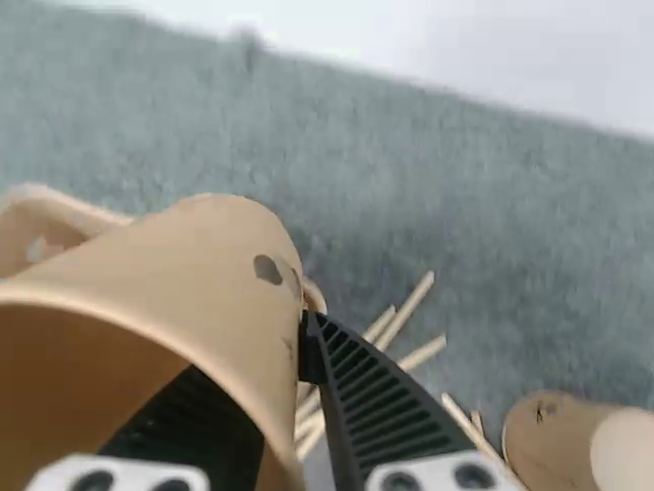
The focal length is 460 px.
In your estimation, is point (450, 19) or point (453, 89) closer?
point (450, 19)

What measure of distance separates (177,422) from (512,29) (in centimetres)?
37.8

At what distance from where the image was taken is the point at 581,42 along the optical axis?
0.353 m

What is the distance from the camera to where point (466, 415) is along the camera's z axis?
319mm

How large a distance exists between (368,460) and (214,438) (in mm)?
29

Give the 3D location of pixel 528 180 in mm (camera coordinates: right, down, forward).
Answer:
(168, -54, 383)

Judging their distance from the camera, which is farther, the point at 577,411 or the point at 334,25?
the point at 334,25

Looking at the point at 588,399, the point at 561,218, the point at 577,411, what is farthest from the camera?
the point at 561,218

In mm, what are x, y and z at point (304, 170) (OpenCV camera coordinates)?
(-19, -63, 384)

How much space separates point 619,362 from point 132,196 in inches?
15.66

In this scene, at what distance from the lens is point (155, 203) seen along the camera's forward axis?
0.387 m

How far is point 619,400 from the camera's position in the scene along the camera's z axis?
32.3 centimetres

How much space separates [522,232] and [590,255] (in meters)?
0.055

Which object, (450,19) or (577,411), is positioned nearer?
(577,411)

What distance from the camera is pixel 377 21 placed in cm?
38.3

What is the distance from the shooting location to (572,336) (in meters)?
0.338

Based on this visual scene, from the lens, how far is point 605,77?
1.222ft

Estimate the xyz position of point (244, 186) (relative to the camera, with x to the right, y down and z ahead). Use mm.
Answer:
(-67, -48, 380)

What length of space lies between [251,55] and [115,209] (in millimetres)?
183

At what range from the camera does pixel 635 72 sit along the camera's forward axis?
0.362 m

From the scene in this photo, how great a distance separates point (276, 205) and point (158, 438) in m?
0.296

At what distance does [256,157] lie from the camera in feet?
1.275

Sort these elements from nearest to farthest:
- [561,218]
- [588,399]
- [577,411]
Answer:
[577,411] → [588,399] → [561,218]
